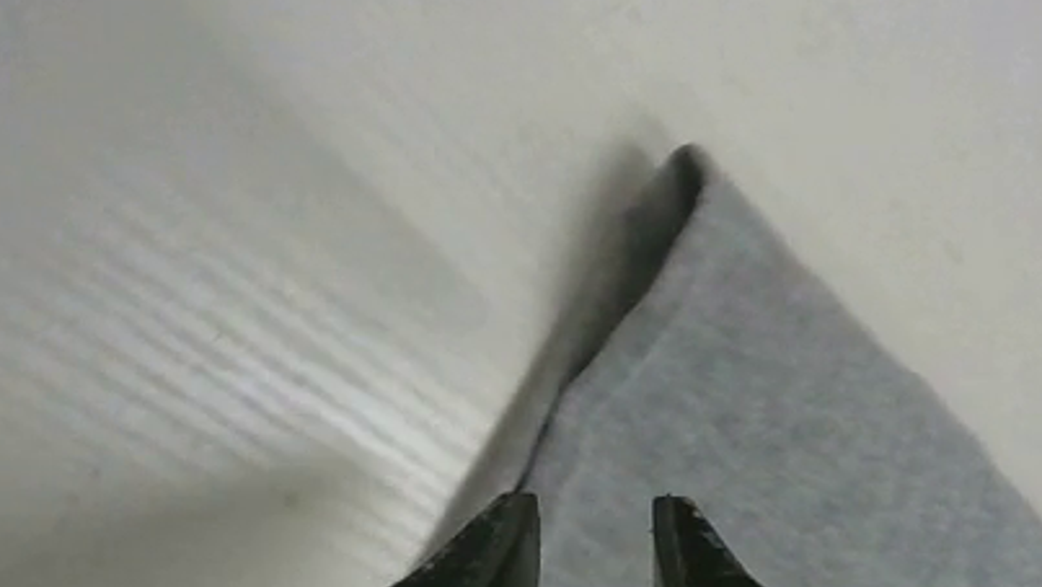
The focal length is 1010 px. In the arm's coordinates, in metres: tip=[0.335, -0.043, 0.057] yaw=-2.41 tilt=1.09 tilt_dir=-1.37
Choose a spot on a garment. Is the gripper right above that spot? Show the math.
Garment: pixel (735, 394)
Where the gripper would land: (434, 500)
Error right in the image: about 0.077 m
Error up in the image: about 0.018 m
Image right, in the arm's axes = (cos(yaw), sin(yaw)) = (cos(-2.41), sin(-2.41)) = (-0.744, -0.668)
Image up, in the arm's axes = (-sin(yaw), cos(yaw)) = (0.668, -0.744)
Move = error right * image right + error up * image up = 0.077 * (-0.744, -0.668) + 0.018 * (0.668, -0.744) = (-0.045, -0.065) m
Goal = tip + move = (0.335, -0.043) + (-0.045, -0.065) = (0.290, -0.108) m
Length of the move = sqrt((-0.045)^2 + (-0.065)^2) = 0.079 m
Lined up (within 0.02 m)? 0.079 >= 0.02, so no
